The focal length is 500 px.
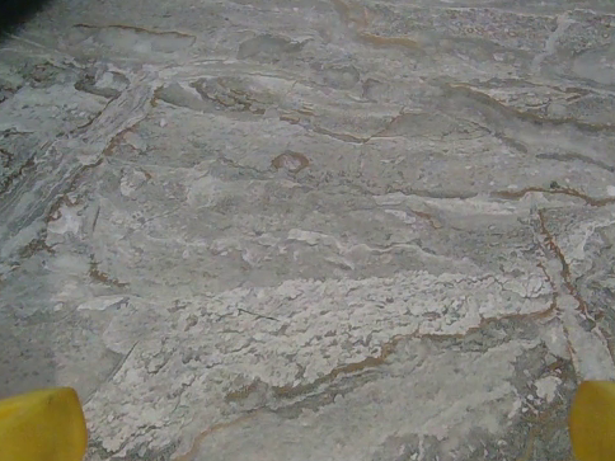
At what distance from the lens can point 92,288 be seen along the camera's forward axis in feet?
0.561

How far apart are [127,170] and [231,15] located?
11.3 cm

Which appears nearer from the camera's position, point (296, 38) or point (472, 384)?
point (472, 384)

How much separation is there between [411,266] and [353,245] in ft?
0.069

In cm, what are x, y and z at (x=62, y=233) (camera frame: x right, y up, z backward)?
(-9.0, -0.1, -18.5)

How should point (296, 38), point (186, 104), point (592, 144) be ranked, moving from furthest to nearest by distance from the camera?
point (296, 38), point (186, 104), point (592, 144)

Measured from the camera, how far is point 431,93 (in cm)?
22.0

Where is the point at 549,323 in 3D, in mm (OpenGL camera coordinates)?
(77, -30, -156)

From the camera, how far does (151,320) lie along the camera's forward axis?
16.3 centimetres

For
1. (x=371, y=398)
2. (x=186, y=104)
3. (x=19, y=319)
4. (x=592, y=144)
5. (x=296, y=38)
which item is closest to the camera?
(x=371, y=398)

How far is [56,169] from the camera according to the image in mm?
204

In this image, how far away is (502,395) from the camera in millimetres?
144

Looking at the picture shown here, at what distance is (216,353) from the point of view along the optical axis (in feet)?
0.511

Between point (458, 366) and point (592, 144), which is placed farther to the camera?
point (592, 144)

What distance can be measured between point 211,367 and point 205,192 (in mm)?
70

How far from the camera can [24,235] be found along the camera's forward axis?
0.185 meters

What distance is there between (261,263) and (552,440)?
0.340ft

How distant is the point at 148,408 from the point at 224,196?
0.080 meters

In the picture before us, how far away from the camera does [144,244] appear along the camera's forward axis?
181mm

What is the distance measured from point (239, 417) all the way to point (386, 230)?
80 mm

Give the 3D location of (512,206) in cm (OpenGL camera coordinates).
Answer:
(7.7, 0.9, -18.3)

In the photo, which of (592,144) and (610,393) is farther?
(592,144)

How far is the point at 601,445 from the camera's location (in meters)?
0.084
